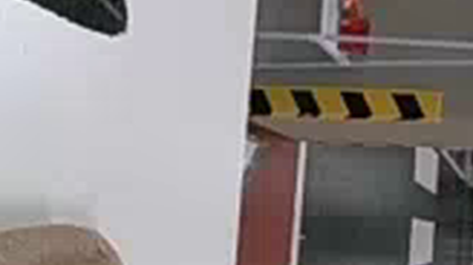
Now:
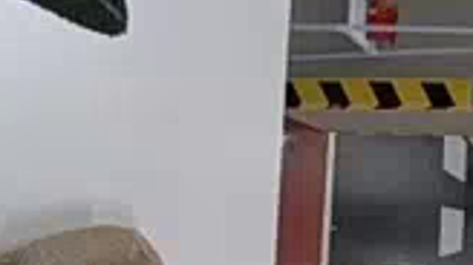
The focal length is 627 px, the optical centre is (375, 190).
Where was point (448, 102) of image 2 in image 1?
[418, 113]
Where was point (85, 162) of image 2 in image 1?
[41, 159]
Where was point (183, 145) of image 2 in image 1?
[142, 146]
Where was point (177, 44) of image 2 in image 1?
[139, 46]
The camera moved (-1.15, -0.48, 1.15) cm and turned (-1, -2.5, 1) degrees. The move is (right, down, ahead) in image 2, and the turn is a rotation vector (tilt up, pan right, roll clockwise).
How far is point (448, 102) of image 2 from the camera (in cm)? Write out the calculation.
In image 1: (418, 113)
Lens distortion: small
Corrected for the turn = (418, 113) rotated by (1, 2.5, -1) degrees = (444, 101)
Disparity in x = 444 - 448 = -4 px, too small to triangulate
Depth ≈ 216.5 cm
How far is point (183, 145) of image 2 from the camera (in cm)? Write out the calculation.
In image 1: (142, 146)
Lens distortion: small
Corrected for the turn = (142, 146) rotated by (1, 2.5, -1) degrees = (172, 140)
Disparity in x = 172 - 183 = -11 px
Pixels from centre = 172 - 375 = -203 px
Depth = (focal length × move right - pixels from centre × move ahead) / disparity = (627 × (-1.15) - (-203) × 1.15) / (-11) = (-721.05 - (-233.45)) / (-11) = -487.6 / (-11) = 44.3 cm
